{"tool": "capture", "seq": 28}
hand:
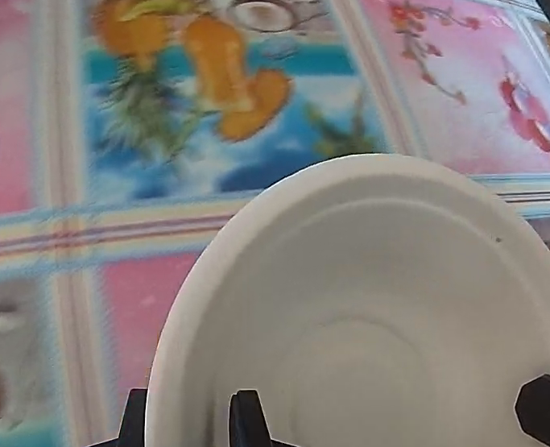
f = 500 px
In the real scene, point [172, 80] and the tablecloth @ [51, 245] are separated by 3 inches, point to point.
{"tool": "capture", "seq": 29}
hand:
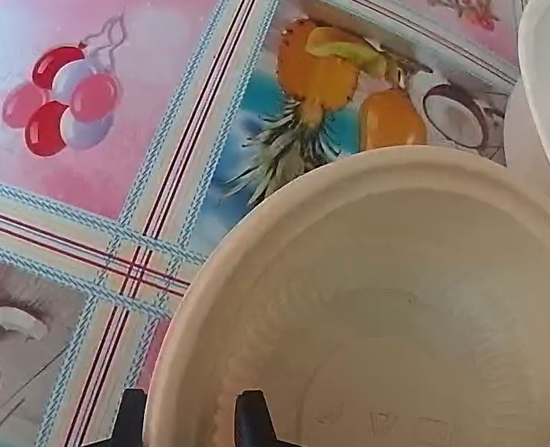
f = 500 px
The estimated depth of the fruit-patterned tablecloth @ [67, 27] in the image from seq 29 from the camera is 7 inches.
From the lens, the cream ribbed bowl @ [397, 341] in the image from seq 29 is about 6 inches away.
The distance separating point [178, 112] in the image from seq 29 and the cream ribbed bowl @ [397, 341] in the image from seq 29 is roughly 4 inches.
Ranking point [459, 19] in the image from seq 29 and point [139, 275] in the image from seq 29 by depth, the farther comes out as point [459, 19] in the image from seq 29.
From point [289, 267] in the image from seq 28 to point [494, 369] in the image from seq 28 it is 3 inches.
